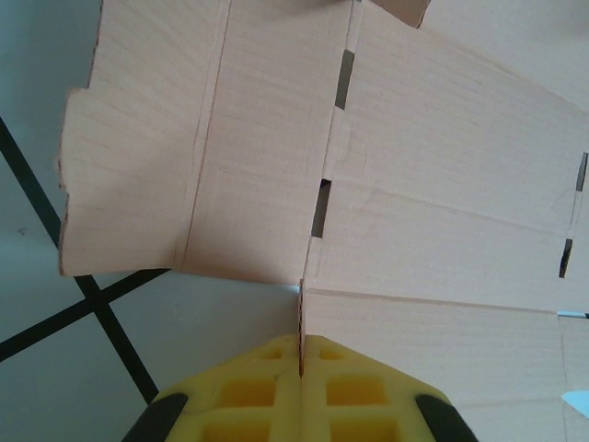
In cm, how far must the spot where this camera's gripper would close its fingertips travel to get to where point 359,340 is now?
4.3

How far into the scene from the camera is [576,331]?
189mm

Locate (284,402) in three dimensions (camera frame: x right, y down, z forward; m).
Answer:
(-0.001, 0.031, 0.062)

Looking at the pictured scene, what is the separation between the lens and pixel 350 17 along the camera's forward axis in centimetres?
13.2

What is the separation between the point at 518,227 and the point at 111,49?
176 mm

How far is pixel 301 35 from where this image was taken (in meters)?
0.124

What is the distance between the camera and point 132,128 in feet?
0.276

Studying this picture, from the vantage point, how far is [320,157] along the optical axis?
123 millimetres

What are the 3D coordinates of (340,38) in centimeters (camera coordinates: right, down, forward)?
(1.7, -6.6, 12.9)

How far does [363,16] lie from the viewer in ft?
0.439

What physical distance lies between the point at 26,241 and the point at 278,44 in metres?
0.094

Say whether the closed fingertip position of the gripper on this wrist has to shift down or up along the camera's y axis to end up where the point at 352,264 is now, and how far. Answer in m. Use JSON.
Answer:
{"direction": "up", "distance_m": 0.019}

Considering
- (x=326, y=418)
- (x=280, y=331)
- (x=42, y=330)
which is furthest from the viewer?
(x=280, y=331)

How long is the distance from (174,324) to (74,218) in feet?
0.142

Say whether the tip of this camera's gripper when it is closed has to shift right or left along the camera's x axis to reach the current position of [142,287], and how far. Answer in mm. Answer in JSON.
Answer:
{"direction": "left", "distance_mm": 44}

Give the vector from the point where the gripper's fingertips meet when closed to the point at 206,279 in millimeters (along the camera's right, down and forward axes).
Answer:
(-28, -17, 17)

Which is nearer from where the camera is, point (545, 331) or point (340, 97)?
point (340, 97)

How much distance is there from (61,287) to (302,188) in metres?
0.074

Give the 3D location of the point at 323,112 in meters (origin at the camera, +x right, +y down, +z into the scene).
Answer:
(0.010, -0.038, 0.124)

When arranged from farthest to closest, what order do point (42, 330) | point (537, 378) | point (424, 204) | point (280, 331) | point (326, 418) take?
point (537, 378)
point (424, 204)
point (280, 331)
point (42, 330)
point (326, 418)

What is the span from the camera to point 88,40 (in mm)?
108

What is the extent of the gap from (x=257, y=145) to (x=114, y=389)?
78mm

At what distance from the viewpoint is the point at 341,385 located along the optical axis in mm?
72

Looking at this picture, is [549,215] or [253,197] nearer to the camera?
[253,197]

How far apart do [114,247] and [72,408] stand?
4.3 cm

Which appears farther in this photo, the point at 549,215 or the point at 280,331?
the point at 549,215

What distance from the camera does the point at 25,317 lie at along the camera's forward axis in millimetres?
89
